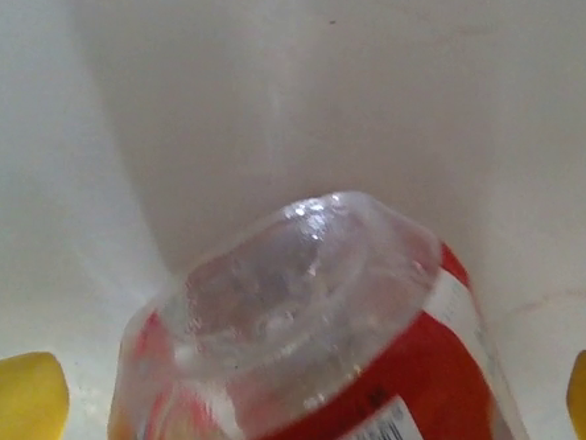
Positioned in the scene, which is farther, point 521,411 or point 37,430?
point 521,411

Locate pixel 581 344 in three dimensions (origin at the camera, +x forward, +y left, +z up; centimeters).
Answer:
(14.9, -8.3, -3.6)

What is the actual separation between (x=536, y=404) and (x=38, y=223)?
5.54 inches

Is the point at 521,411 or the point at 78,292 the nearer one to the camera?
the point at 78,292

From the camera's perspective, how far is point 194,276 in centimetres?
11.6

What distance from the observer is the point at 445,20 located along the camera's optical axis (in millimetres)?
112

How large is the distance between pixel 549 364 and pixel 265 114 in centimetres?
10.9

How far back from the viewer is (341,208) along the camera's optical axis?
12.0 cm

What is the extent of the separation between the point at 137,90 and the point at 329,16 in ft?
0.139

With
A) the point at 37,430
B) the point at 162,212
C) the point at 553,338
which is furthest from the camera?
the point at 553,338

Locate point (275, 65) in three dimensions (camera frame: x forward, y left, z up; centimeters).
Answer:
(10.7, 0.4, 3.2)

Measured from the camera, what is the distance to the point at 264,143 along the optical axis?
4.38 inches

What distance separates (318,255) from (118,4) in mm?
67

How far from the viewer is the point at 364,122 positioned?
0.115 meters

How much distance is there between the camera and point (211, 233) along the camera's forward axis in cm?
11.4

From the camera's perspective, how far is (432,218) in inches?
4.97

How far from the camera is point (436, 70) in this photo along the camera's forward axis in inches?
4.54

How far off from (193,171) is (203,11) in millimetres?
32

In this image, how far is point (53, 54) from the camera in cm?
9.7

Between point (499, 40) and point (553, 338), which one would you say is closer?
point (499, 40)

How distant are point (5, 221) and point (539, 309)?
0.132m

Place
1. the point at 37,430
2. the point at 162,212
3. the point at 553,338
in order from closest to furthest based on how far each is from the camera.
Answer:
1. the point at 37,430
2. the point at 162,212
3. the point at 553,338

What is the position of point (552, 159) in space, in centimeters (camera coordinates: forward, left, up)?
(12.9, -6.6, 1.5)
